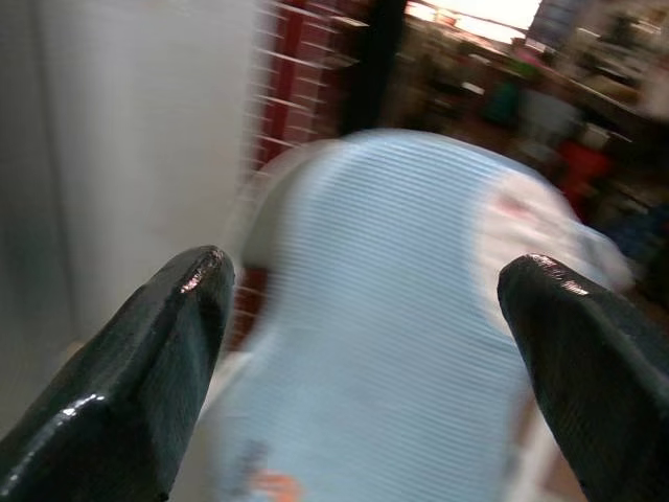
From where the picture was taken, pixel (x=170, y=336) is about 6.7 centimetres away.
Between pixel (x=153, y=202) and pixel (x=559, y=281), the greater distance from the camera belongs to pixel (x=153, y=202).
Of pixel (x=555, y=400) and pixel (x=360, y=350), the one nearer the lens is pixel (x=555, y=400).
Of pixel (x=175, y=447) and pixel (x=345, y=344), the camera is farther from pixel (x=345, y=344).
